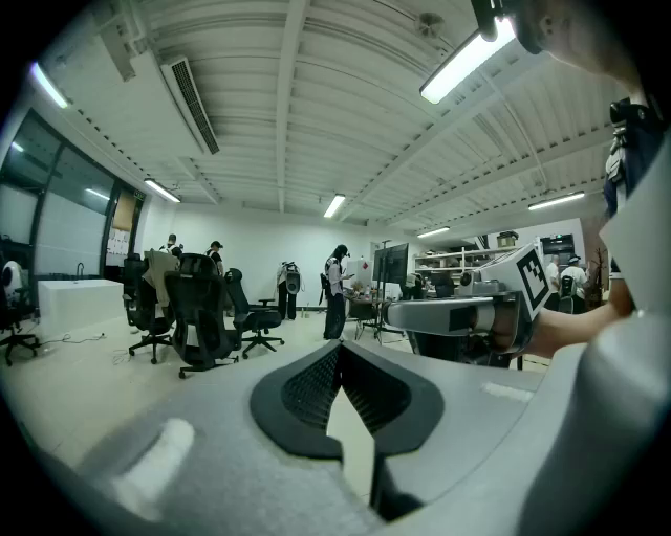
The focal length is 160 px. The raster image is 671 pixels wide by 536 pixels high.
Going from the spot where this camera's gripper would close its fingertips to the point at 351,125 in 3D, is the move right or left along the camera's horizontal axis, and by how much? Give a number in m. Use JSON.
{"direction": "right", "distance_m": 0.164}

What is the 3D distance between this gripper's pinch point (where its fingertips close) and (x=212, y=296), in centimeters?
122.4

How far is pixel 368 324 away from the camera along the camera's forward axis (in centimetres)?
317.5

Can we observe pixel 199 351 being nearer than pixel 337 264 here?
Yes

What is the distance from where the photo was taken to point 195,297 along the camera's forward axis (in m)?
0.894

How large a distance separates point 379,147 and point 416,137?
54.1cm

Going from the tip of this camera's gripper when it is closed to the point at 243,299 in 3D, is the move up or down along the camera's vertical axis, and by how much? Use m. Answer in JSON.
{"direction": "down", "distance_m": 0.422}

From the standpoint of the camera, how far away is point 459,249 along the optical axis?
16.781 ft

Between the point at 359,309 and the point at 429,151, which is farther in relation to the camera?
the point at 359,309

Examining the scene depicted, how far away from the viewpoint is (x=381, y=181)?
2563 mm

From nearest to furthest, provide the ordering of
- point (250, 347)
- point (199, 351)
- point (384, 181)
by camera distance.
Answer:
point (199, 351) < point (250, 347) < point (384, 181)

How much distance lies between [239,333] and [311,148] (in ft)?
8.366

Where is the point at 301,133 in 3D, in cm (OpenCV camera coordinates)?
(-48.9, -178.1, 173.6)

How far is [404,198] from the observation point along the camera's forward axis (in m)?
3.370

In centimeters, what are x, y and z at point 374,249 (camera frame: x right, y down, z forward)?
(118.6, -51.0, 498.4)

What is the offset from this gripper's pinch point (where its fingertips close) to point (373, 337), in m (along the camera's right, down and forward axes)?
(0.650, 1.272, 2.604)

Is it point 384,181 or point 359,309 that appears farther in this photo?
point 359,309

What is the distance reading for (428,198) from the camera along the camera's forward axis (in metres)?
3.200

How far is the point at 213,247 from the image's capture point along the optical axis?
9.396 feet

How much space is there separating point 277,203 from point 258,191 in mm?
754

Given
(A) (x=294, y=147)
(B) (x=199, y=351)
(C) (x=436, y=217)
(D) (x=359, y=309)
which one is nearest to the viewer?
(B) (x=199, y=351)

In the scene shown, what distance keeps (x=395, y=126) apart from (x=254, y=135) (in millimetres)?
1902

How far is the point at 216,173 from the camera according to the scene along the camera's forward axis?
2498 millimetres

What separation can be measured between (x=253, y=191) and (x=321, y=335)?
358.9 centimetres

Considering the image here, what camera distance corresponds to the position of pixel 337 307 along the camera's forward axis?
247.0 cm

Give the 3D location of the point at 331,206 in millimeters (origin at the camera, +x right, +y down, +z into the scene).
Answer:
(-130, -1277, 3305)

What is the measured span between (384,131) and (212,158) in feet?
9.362
